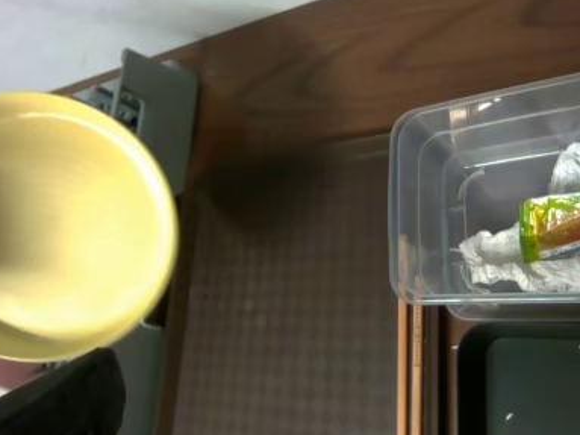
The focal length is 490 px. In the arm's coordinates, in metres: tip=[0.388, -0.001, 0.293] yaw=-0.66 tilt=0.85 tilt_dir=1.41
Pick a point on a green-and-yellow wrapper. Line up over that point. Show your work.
Green-and-yellow wrapper: pixel (570, 222)
Going straight down, the gripper lands at: (561, 371)
Offset right in the image ≈ 0.020 m
Offset up in the image ≈ 0.098 m
Image right, in the arm's axes = (cos(yaw), sin(yaw)) = (cos(-0.66), sin(-0.66)) = (0.790, -0.613)
Image up, in the arm's axes = (-sin(yaw), cos(yaw)) = (0.613, 0.790)
Move = offset right × image right + offset up × image up = 0.020 × (0.790, -0.613) + 0.098 × (0.613, 0.790) = (0.076, 0.065) m
Goal = tip + move = (0.388, -0.001) + (0.076, 0.065) = (0.464, 0.064) m
Length of the move = √(0.076² + 0.065²) = 0.100 m
Already lined up (within 0.02 m)? 0.100 ≥ 0.02, so no
